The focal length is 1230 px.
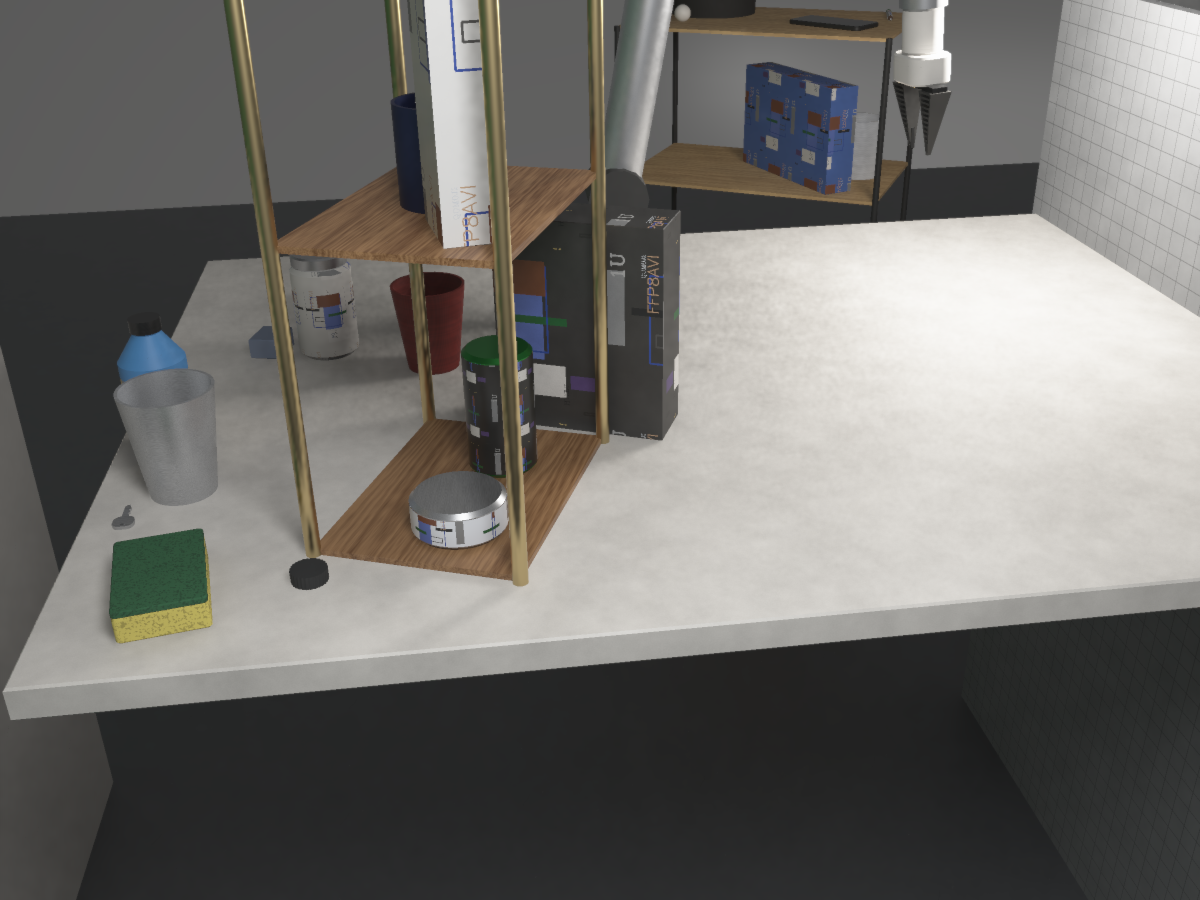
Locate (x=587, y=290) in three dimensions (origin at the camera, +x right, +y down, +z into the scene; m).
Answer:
(-0.012, -0.154, 1.188)

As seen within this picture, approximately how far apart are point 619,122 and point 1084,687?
3.698ft

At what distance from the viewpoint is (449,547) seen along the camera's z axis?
3.421 feet

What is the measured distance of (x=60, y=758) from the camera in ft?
6.313

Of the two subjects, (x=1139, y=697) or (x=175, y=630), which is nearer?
(x=175, y=630)

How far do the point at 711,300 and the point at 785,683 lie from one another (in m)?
1.057

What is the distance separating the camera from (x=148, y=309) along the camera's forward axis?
4321 mm

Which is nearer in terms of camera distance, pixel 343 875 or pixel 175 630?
pixel 175 630

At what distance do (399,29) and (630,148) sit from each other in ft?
1.258

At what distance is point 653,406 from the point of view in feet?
4.011

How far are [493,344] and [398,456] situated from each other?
0.159 m

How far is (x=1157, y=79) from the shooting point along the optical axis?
156.2 cm

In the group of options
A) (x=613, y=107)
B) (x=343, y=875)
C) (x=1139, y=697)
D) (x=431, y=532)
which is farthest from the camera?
(x=343, y=875)

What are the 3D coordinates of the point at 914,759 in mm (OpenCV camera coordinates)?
(563, 554, 2200)

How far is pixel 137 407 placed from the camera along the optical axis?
1.079m

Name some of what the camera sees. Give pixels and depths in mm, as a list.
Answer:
- box (632, 319): 1187 mm
- can (458, 510): 1038 mm

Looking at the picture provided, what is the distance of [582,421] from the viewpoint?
1.255 meters

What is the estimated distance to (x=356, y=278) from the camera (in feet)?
5.562
